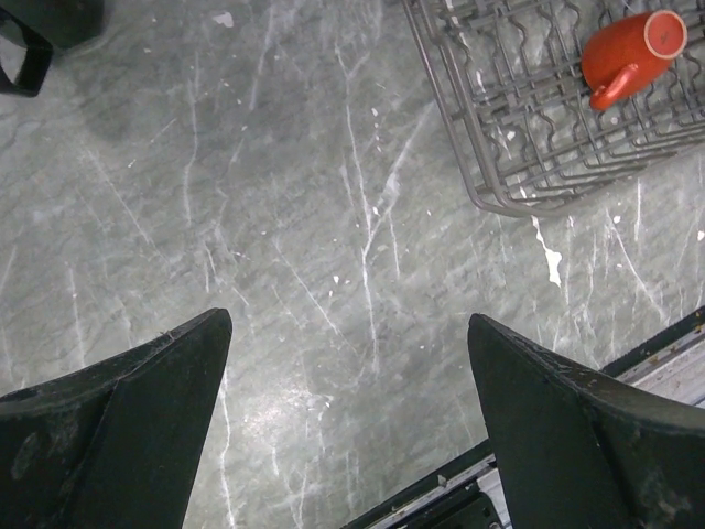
the depth at pixel (537, 410)?

3.9 inches.

Along the viewing direction, how far away is pixel (65, 42)?

10.9 inches.

At what distance from the camera does pixel (628, 245) appear?

16.9 inches.

At what distance from the camera does pixel (100, 139) appear?

12.6 inches.

Give the depth of pixel (100, 84) relative to the camera.

12.5 inches.

